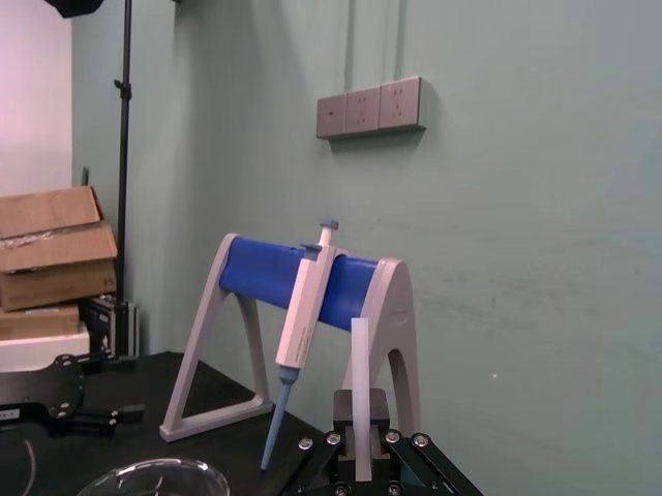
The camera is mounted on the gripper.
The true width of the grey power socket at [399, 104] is 0.090 m.
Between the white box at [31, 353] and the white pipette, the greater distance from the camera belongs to the white box.
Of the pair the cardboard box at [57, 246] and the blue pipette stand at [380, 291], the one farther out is the cardboard box.
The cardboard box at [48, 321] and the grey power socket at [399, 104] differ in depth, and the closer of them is the grey power socket.
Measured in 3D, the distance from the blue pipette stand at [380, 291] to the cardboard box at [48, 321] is 1.699 m.
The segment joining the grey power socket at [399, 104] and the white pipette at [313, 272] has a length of 0.510 m.
